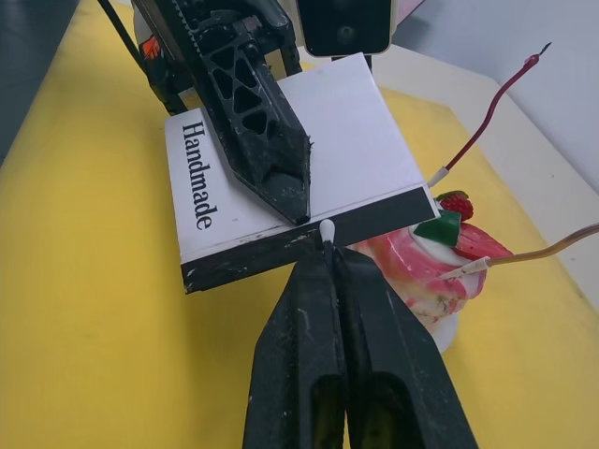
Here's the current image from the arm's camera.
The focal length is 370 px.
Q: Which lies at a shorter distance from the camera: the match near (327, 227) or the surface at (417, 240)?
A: The match near (327, 227)
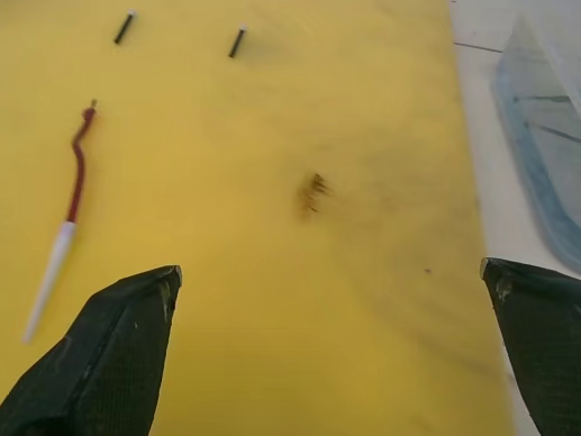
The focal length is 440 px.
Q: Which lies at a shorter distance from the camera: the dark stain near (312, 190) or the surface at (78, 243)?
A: The surface at (78, 243)
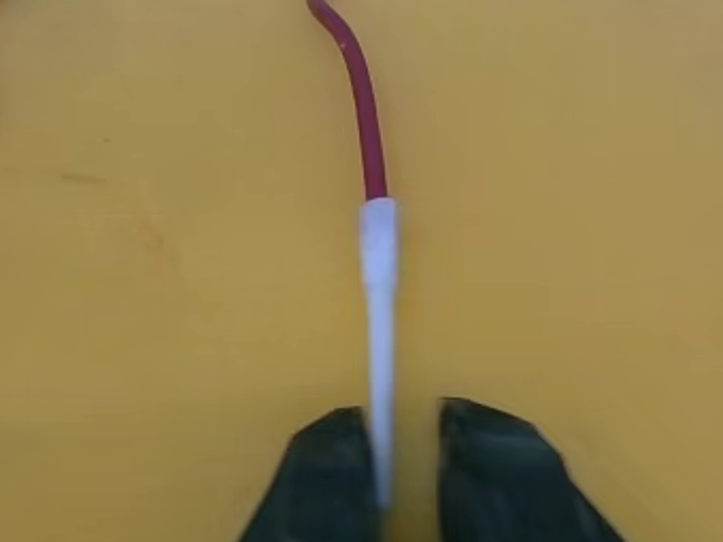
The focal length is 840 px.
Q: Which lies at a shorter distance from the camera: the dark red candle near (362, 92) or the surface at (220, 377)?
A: The surface at (220, 377)
